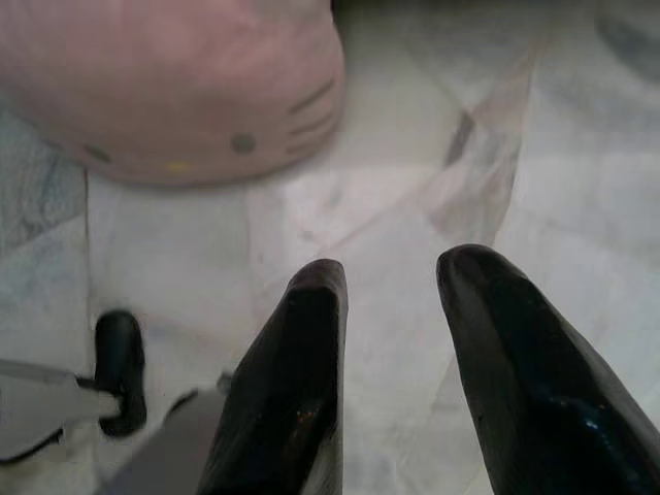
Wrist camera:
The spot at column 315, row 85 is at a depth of 0.516 meters.
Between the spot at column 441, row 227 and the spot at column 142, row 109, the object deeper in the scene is the spot at column 441, row 227.
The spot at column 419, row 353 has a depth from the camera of 0.653 meters.
